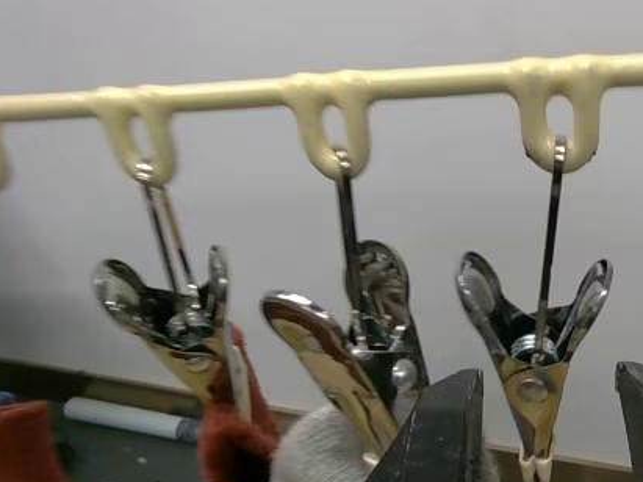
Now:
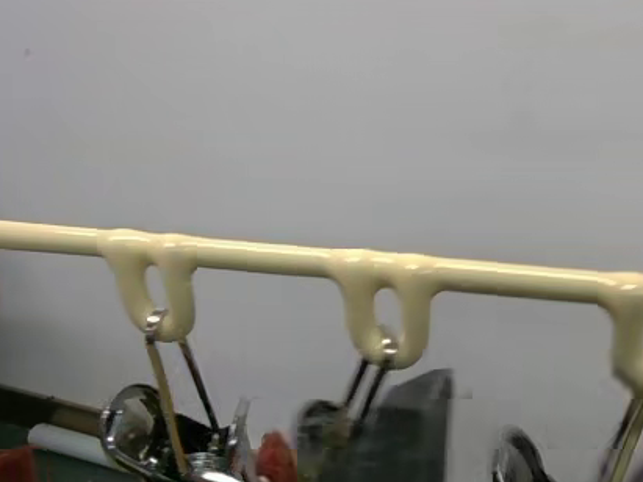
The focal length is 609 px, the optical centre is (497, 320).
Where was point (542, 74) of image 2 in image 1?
[523, 2]
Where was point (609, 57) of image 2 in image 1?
out of view
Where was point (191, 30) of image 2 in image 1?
out of view
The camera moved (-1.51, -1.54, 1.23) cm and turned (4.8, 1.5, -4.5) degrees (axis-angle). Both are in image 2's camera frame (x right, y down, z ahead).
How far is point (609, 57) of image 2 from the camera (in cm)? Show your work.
Match in image 1: out of view, so can't triangulate
Depth ≈ 70.0 cm
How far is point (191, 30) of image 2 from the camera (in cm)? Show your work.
Match in image 1: out of view, so can't triangulate
Depth ≈ 78.0 cm
